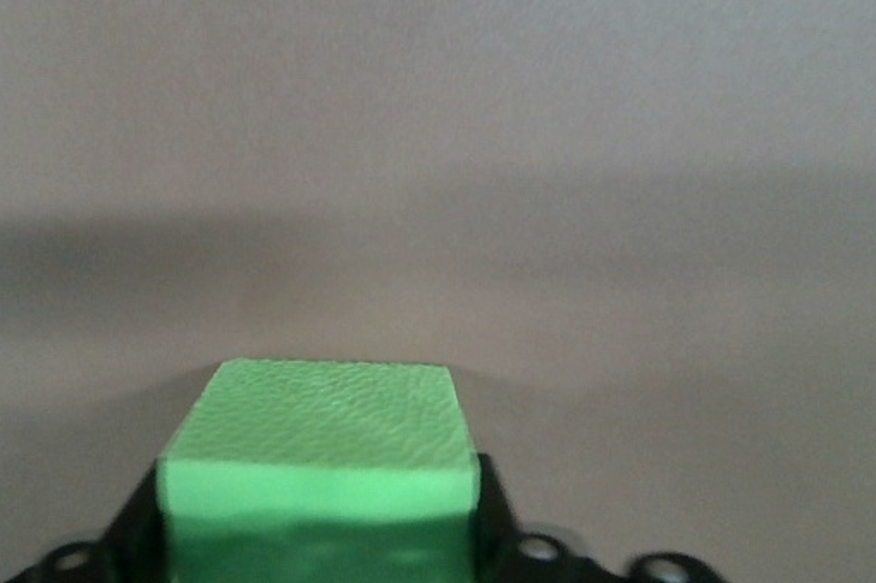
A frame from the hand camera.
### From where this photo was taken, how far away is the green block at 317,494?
approximately 12.6 cm

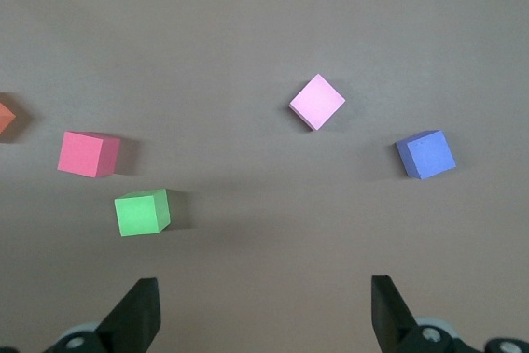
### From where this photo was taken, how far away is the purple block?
approximately 54.6 cm

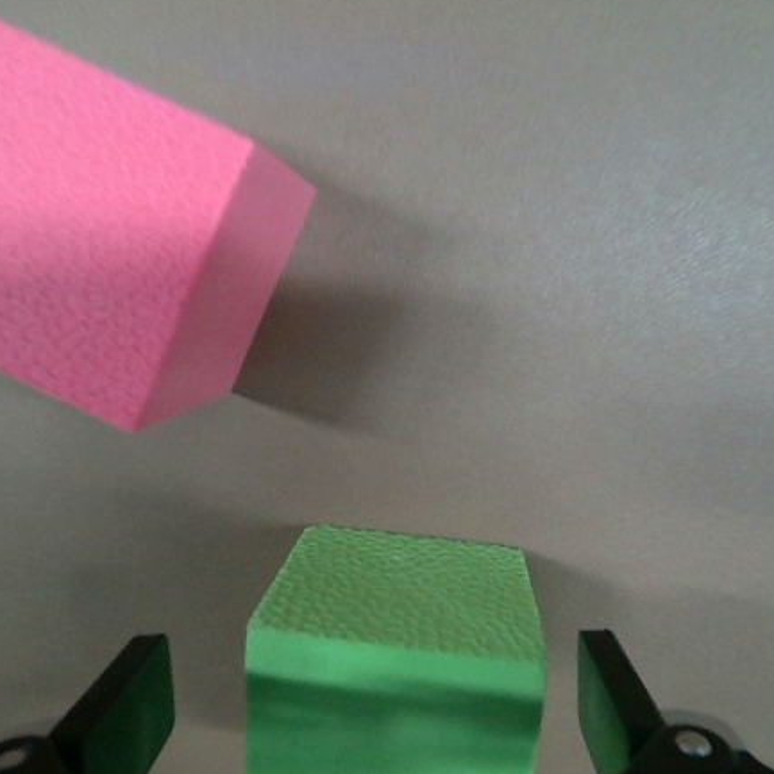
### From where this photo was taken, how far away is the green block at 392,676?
approximately 13.0 cm

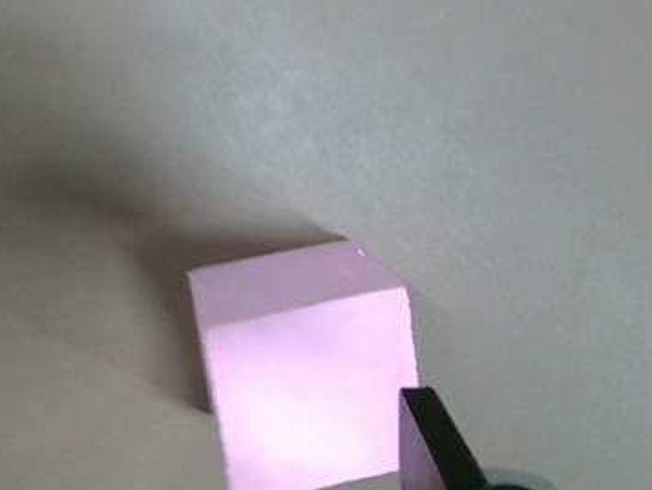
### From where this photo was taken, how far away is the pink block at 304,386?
approximately 20.4 cm

